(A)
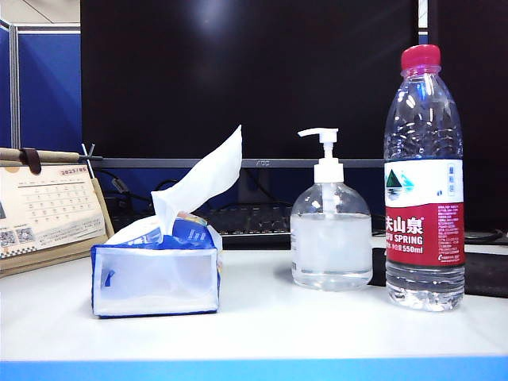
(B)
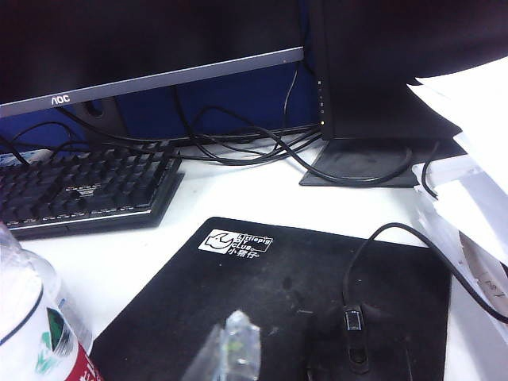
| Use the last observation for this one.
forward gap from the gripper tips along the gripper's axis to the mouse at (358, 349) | 6.8 centimeters |
